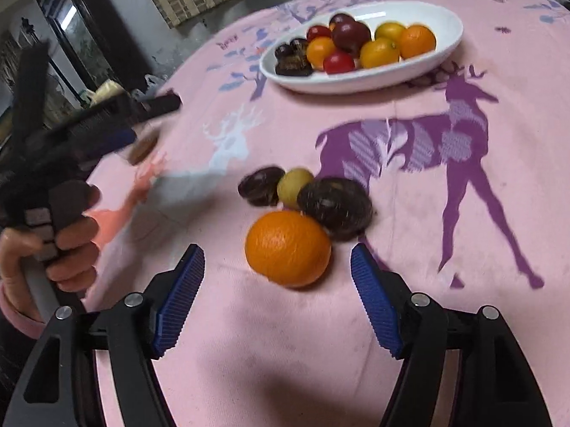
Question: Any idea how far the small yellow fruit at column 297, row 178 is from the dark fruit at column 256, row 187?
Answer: 2.9 centimetres

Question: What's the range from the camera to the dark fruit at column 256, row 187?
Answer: 18.0 centimetres

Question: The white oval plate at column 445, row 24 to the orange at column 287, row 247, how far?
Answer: 31.1 centimetres

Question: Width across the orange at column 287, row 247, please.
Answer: 4.4 centimetres

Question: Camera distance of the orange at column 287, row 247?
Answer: 11.8 centimetres

